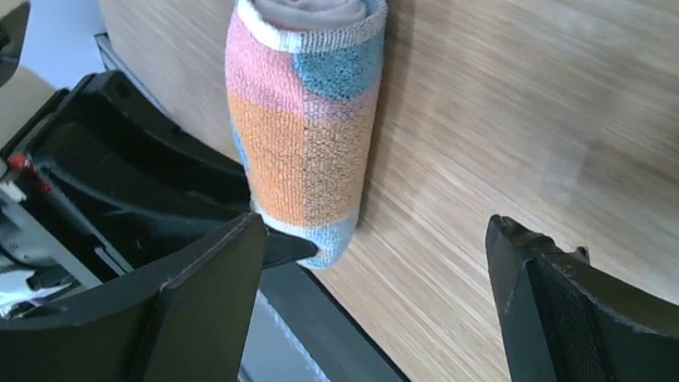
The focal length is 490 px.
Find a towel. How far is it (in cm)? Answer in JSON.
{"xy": [303, 53], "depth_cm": 16.3}
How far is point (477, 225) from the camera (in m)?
0.19
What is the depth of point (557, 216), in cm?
15.7
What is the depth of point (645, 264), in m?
0.14
